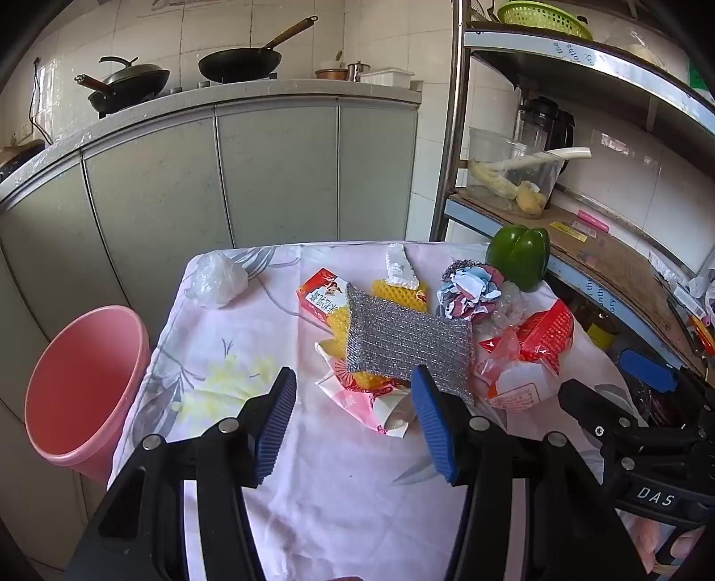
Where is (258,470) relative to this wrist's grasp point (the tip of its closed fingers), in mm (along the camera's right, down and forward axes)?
(-28, 14, -64)

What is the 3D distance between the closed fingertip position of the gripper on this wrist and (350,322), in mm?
58

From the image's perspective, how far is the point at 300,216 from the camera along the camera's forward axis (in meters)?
0.89

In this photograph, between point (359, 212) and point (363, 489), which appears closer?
point (363, 489)

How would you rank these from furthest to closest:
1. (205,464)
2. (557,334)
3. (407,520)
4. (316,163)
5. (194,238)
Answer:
(316,163), (194,238), (557,334), (407,520), (205,464)

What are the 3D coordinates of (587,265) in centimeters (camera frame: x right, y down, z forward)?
(38.9, -6.5, 33.7)

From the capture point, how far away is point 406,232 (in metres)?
1.25

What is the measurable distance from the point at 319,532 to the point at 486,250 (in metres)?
0.38

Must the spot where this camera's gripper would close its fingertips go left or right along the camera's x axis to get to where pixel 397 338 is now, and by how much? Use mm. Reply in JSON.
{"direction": "right", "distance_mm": 30}

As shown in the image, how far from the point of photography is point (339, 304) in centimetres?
25.7

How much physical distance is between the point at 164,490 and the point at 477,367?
8.96 inches

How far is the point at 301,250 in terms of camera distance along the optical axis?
1.180 ft

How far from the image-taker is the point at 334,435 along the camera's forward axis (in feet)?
0.61

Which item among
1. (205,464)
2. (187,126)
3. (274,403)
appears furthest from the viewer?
(187,126)

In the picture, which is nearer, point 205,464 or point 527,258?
point 205,464

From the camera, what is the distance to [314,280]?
28.2 cm

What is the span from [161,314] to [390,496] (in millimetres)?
889

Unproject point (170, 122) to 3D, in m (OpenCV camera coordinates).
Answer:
(-0.471, -0.462, 0.468)

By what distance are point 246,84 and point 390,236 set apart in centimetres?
86.9

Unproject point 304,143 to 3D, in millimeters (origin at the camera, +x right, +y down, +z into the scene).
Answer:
(-159, -496, 739)

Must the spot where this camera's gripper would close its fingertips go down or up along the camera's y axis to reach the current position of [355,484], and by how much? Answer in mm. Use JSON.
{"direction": "down", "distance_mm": 86}

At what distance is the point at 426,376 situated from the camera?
108 millimetres

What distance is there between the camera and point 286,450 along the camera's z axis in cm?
17.3

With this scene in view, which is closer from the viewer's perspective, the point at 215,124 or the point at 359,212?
the point at 215,124

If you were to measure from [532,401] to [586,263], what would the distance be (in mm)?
337

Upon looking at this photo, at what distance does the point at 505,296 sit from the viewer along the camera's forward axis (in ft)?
0.75

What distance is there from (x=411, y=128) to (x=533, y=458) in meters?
1.16
